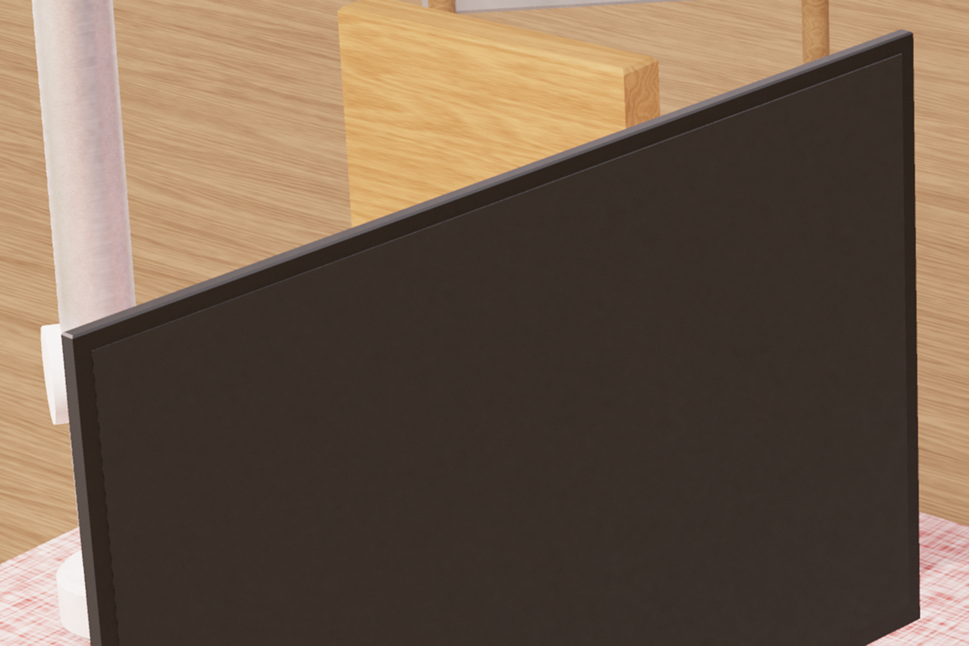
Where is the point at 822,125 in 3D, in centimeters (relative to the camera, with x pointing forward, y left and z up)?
(195.3, -16.1, 9.4)

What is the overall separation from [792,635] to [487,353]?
0.285m

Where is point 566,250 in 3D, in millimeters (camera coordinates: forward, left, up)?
(1854, -37, 33)

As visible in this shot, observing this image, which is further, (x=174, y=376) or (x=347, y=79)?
(x=347, y=79)

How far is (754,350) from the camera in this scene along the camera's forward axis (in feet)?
6.428

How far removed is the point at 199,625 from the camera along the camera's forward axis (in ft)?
5.759

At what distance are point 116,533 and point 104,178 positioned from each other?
59.7cm

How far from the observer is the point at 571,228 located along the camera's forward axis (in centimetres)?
185.2

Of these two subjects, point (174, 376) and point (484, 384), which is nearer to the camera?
point (174, 376)

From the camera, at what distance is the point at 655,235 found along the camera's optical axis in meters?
1.892

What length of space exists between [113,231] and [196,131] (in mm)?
3538

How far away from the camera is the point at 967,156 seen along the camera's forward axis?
18.257 ft

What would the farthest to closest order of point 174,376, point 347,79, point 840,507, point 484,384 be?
1. point 347,79
2. point 840,507
3. point 484,384
4. point 174,376

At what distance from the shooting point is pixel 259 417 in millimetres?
1750

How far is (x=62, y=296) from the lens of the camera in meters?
2.321

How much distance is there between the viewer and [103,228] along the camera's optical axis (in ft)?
7.524

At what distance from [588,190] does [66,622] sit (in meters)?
0.658

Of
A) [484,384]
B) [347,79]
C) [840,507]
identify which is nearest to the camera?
[484,384]

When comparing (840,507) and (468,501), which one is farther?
(840,507)

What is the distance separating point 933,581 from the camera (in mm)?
2408

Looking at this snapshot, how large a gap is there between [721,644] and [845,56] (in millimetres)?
293

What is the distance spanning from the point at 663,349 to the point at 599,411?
0.152 feet

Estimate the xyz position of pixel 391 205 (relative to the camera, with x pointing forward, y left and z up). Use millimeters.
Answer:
(3680, 84, 106)
